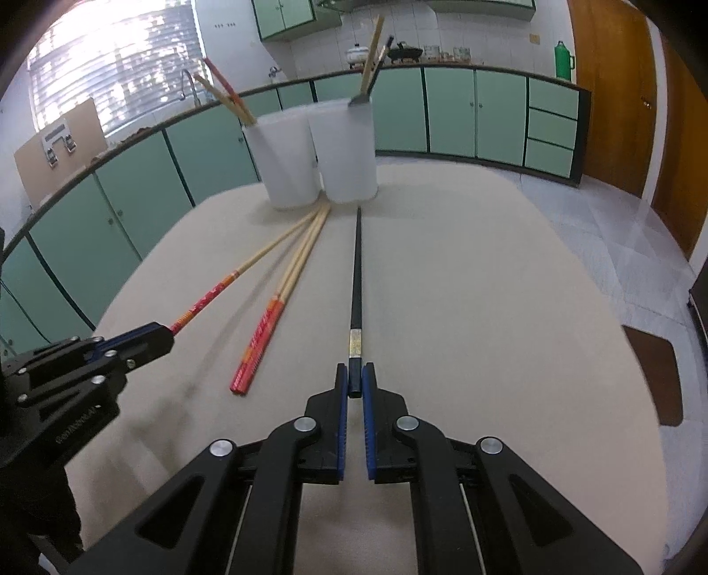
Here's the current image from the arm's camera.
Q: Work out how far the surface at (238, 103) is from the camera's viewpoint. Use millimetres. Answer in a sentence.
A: Seen from the camera, the surface at (238, 103) lies at a depth of 213 millimeters.
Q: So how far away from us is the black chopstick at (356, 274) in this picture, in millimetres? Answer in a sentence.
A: The distance between the lens and the black chopstick at (356, 274) is 200 millimeters.
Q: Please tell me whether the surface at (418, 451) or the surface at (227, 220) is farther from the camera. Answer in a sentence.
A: When the surface at (418, 451) and the surface at (227, 220) are compared by camera distance, the farther is the surface at (227, 220).
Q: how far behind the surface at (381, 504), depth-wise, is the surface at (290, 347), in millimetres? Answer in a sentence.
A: The extra depth of the surface at (290, 347) over the surface at (381, 504) is 76 millimeters.
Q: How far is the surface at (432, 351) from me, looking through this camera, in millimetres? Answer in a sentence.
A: The camera sees the surface at (432, 351) at a depth of 162 millimeters.
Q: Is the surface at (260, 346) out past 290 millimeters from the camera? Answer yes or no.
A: No.
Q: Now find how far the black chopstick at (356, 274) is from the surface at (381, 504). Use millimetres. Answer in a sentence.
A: The black chopstick at (356, 274) lies at a distance from the surface at (381, 504) of about 152 millimeters.
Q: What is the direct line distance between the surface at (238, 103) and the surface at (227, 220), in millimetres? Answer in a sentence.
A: The straight-line distance between the surface at (238, 103) and the surface at (227, 220) is 178 millimeters.
